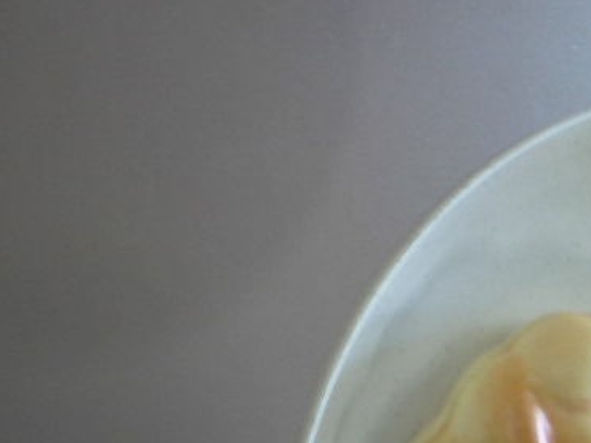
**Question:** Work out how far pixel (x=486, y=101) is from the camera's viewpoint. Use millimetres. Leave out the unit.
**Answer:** 356

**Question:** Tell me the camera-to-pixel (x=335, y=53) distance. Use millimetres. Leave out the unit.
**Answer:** 310

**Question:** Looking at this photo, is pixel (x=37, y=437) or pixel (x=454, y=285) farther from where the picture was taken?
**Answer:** pixel (x=37, y=437)

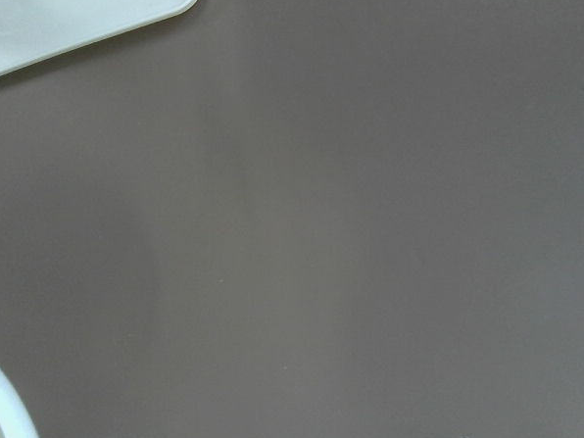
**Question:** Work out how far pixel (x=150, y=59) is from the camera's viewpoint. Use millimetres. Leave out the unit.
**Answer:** 382

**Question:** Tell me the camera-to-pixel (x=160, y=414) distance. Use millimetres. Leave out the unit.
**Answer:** 397

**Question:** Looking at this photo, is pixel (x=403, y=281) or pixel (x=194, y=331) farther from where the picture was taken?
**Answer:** pixel (x=194, y=331)

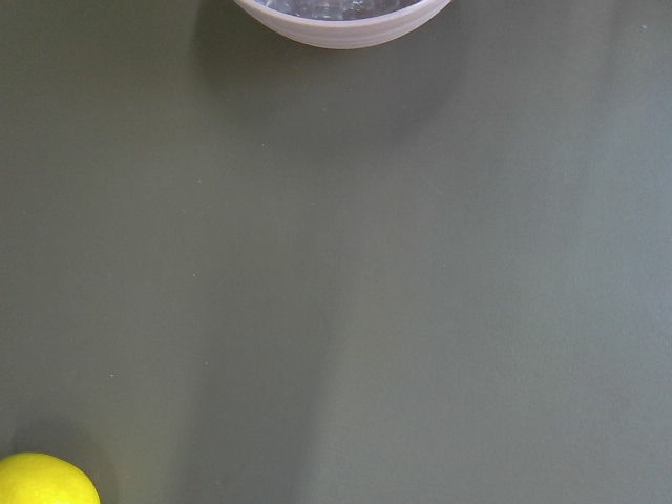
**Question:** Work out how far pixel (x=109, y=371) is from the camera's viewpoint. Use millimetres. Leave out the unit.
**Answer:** 361

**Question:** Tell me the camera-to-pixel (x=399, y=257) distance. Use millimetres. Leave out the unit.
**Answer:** 351

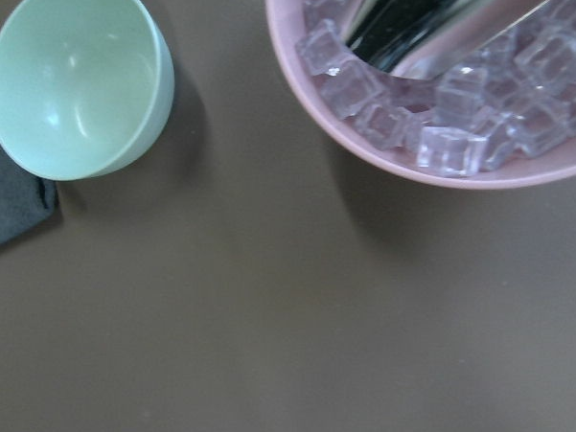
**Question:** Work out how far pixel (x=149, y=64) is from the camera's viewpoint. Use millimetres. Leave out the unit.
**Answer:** 345

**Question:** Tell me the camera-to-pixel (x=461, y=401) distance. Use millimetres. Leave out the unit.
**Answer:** 278

